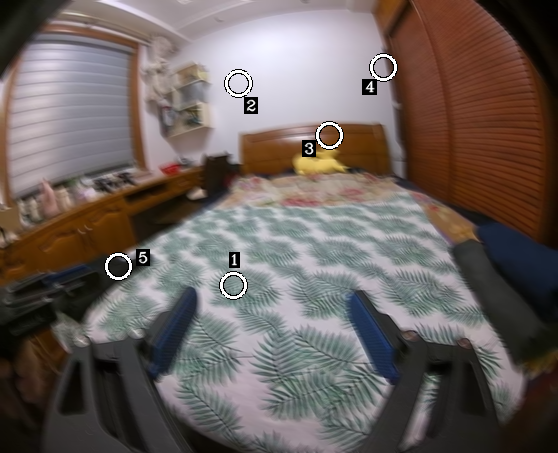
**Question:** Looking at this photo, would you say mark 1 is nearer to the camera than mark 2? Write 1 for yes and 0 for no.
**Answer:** 1

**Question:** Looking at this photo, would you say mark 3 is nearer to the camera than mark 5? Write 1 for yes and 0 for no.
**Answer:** 0

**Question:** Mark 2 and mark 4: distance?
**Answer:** 1.56 metres

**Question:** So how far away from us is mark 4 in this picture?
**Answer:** 1.49 metres

